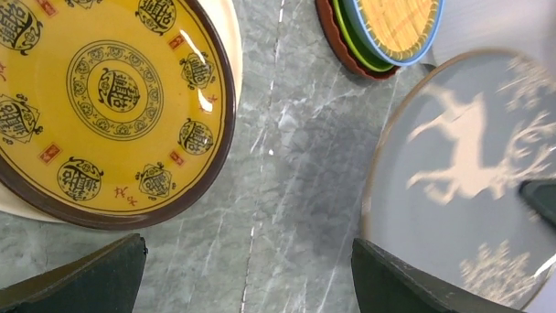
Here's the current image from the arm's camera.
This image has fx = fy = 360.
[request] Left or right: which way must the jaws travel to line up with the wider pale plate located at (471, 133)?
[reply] Right, I think.
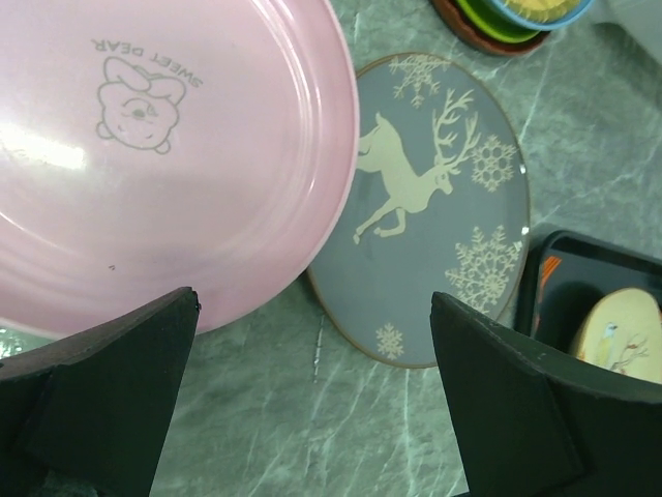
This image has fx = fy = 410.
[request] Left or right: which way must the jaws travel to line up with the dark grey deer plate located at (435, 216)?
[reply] Right, I think.
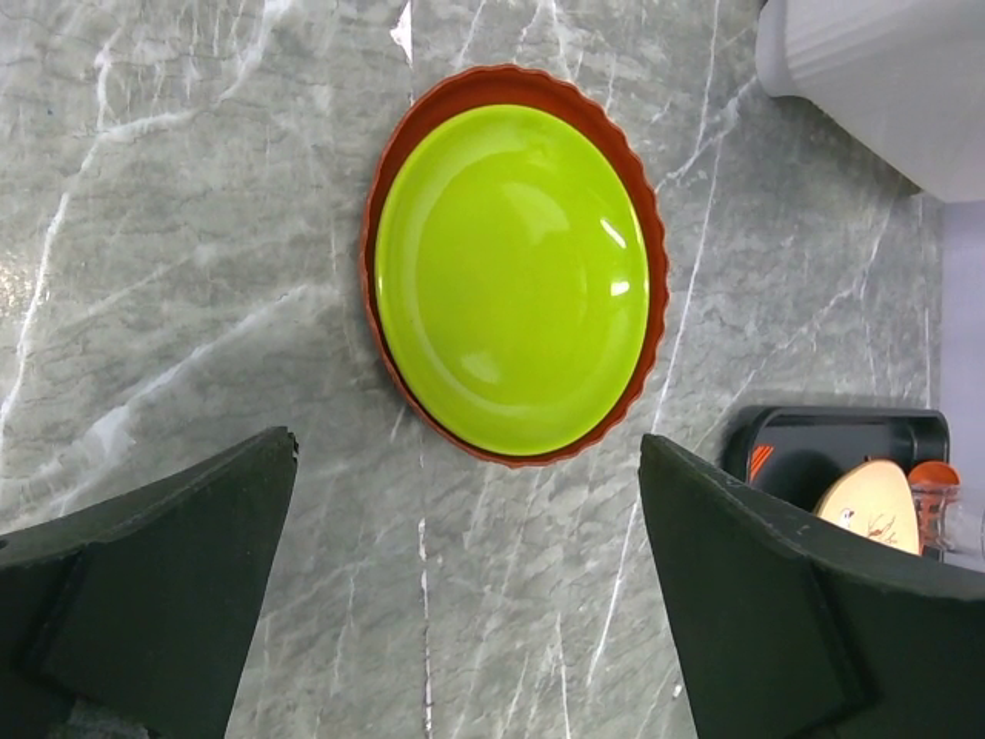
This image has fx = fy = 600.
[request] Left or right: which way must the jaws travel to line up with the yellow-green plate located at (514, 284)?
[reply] Right, I think.
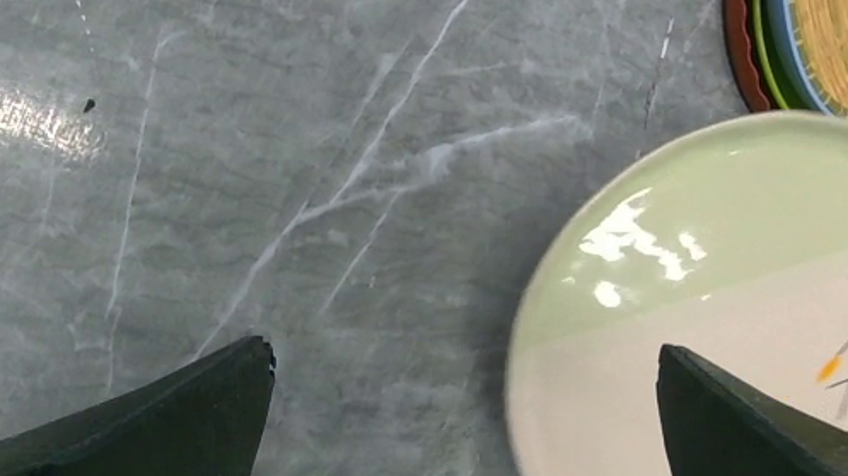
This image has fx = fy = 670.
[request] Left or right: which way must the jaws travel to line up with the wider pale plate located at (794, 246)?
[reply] Right, I think.
